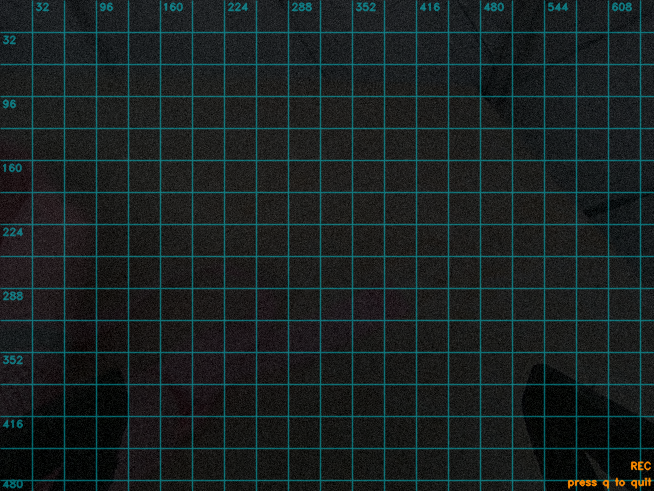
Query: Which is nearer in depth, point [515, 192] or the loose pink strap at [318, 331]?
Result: loose pink strap at [318, 331]
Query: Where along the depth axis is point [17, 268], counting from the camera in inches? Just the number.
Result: 6.1
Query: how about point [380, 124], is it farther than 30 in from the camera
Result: no
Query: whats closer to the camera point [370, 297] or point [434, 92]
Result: point [370, 297]
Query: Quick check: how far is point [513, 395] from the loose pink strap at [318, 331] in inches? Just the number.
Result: 4.0
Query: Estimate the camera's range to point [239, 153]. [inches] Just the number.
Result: 12.0
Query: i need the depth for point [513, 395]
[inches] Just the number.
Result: 7.7
